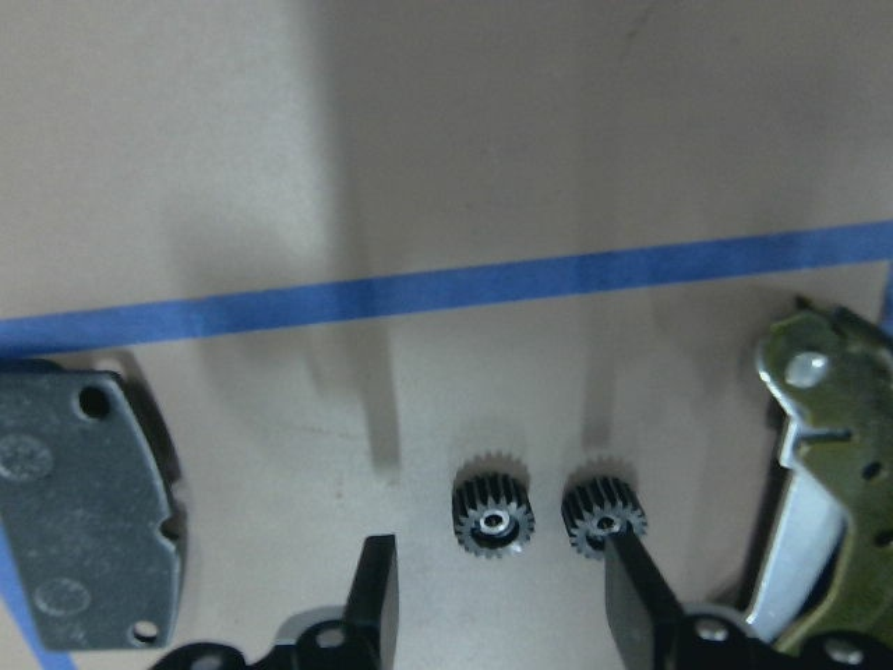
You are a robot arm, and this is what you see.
Calculate the gripper-frame translation, excluding approach, that aligns the gripper with the gear at column 491, row 505.
Answer:
0.2 cm left and 1.2 cm up
How far ahead of the fingertips is the gear at column 491, row 505, measured along the gripper's pointing direction?
Answer:
1.2 cm
